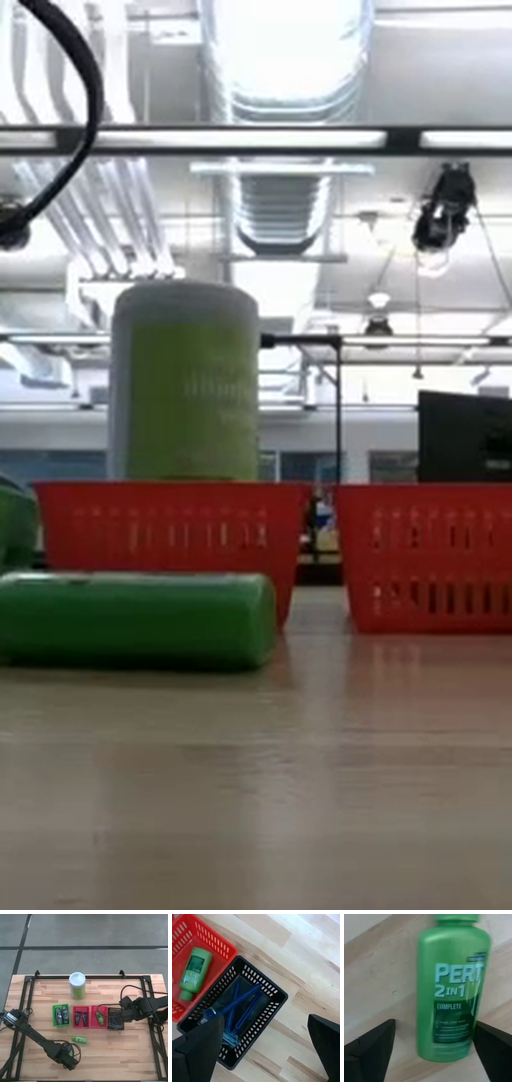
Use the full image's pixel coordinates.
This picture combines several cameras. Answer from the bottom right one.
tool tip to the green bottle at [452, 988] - 4 cm
